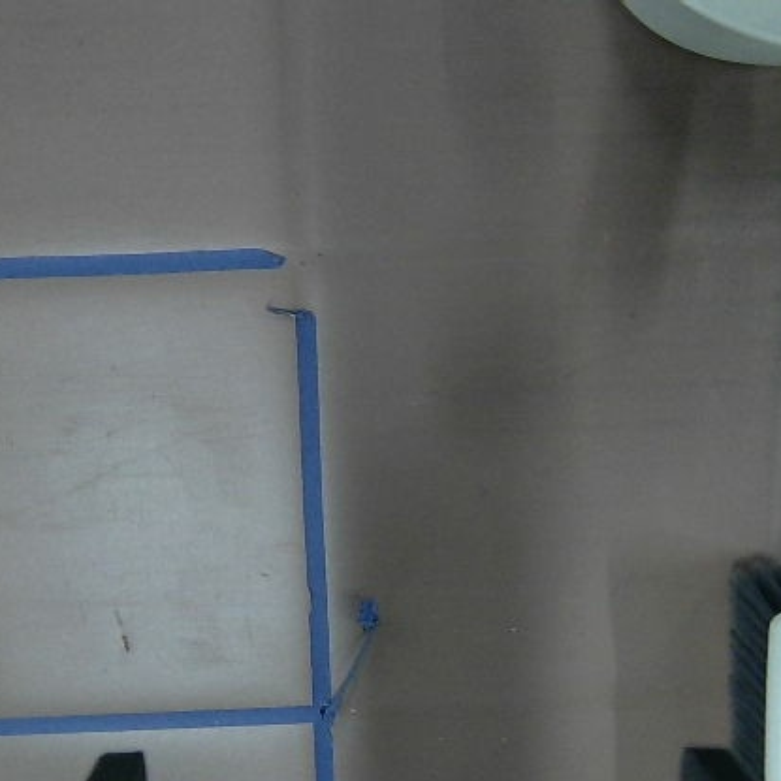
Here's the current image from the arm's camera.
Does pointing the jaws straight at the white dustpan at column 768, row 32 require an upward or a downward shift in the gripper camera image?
Up
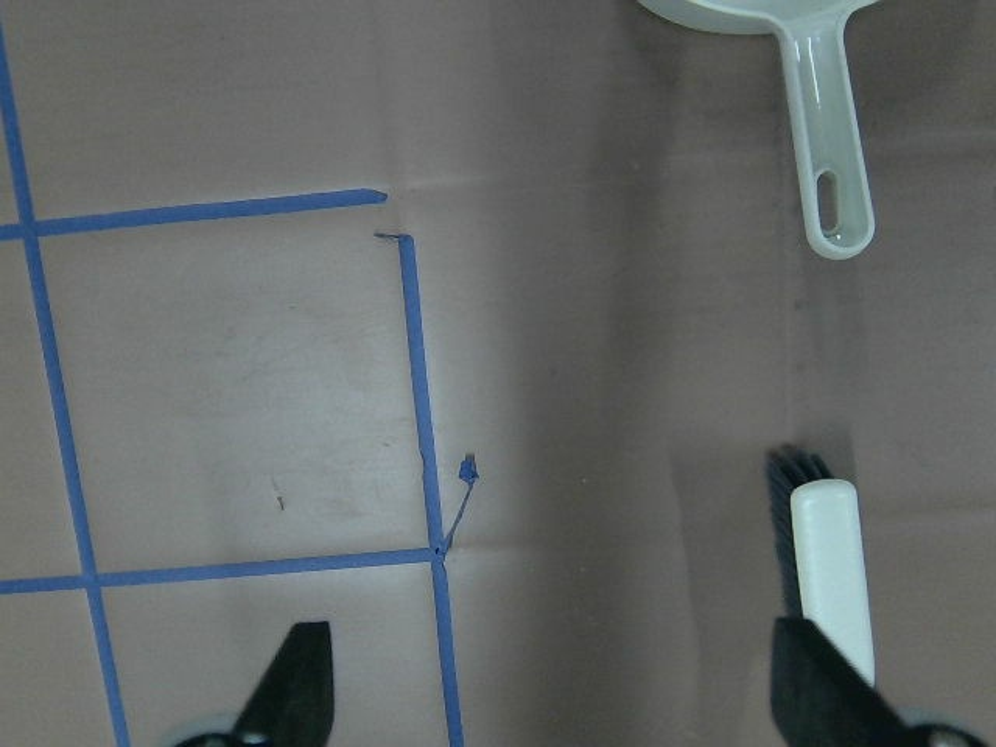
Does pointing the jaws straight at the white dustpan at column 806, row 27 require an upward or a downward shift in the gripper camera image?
Up
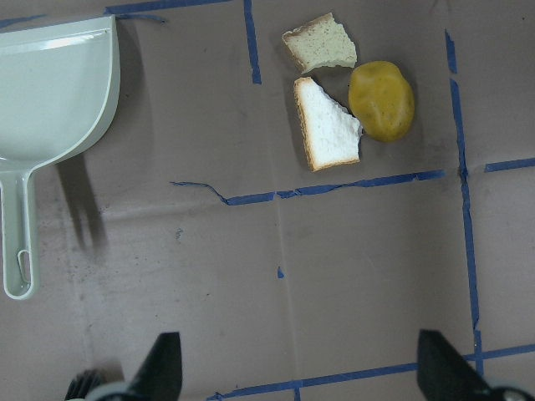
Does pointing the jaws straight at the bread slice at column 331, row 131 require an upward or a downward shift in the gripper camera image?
Up
